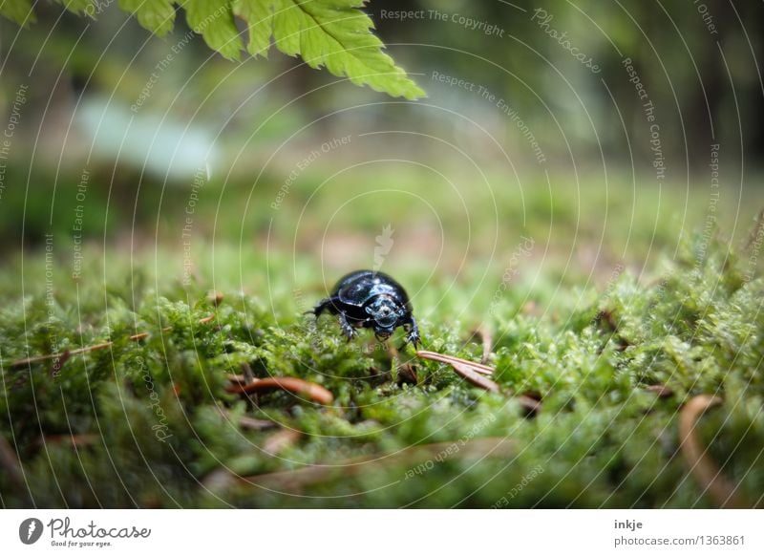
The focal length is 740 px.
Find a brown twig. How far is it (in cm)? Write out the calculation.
Location: (88, 349)
Edge pixels: (10, 366), (214, 318)
Span in pixels = sqrt((214 - 10)^2 + (366 - 318)^2) = 210 px
Physical span: about 2.7 cm
Depth = focal length * physical span / span in pixels = 740 * 2.7 / 210 = 9.5 cm
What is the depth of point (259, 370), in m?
0.09
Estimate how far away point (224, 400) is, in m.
0.09
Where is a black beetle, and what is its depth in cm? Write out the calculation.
Location: (371, 306)
Edge pixels: (322, 299), (415, 320)
Span in pixels = sqrt((415 - 322)^2 + (320 - 299)^2) = 95 px
Physical span: about 1.3 cm
Depth = focal length * physical span / span in pixels = 740 * 1.3 / 95 = 10.1 cm
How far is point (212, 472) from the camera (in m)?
0.08
